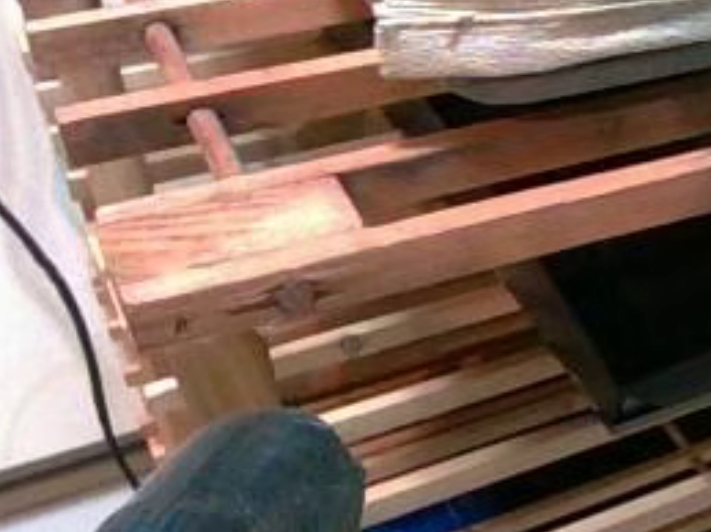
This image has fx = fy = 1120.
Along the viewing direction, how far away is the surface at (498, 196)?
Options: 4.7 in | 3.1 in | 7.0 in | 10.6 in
10.6 in
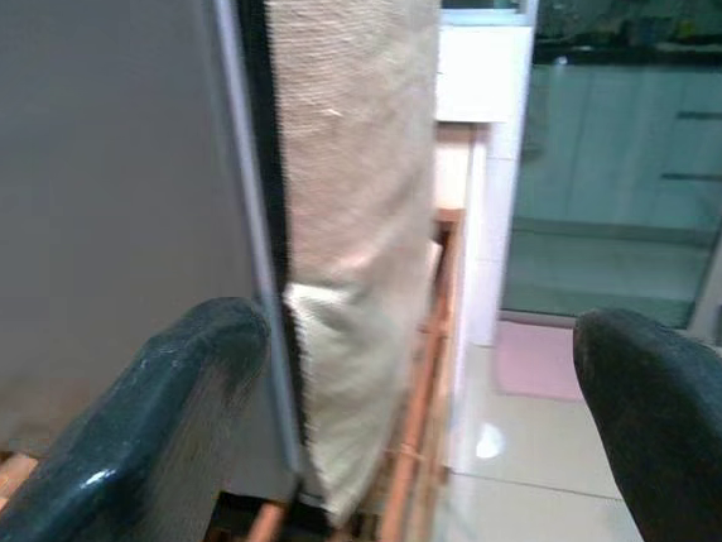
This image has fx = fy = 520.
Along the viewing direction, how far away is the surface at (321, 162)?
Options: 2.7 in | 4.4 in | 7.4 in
7.4 in
